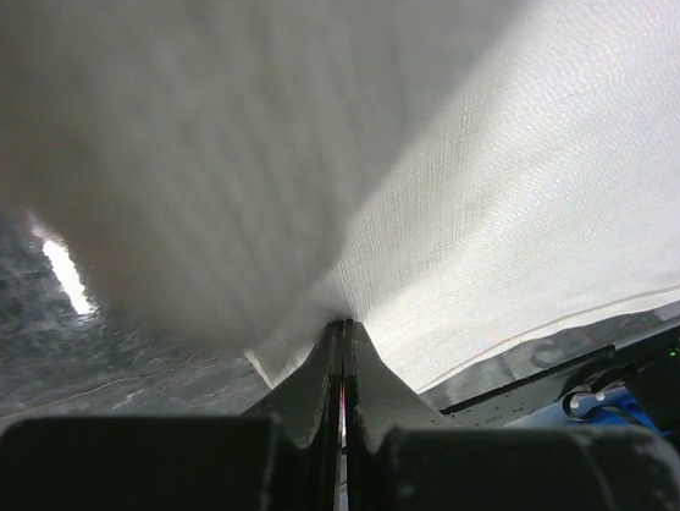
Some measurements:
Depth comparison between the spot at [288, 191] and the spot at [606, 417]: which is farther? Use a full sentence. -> Between the spot at [288, 191] and the spot at [606, 417], the greater distance from the camera belongs to the spot at [606, 417].
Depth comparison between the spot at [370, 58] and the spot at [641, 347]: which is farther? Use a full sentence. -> Between the spot at [370, 58] and the spot at [641, 347], the greater distance from the camera belongs to the spot at [641, 347].
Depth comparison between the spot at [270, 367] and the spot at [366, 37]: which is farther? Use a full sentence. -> Between the spot at [270, 367] and the spot at [366, 37], the greater distance from the camera belongs to the spot at [270, 367].
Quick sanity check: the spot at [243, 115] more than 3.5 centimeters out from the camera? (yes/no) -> yes
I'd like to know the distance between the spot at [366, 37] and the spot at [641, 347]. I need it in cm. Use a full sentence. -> The spot at [366, 37] and the spot at [641, 347] are 44.5 centimeters apart.
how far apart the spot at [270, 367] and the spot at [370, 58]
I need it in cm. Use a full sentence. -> Measured in 3D, the distance from the spot at [270, 367] to the spot at [370, 58] is 10.3 centimeters.
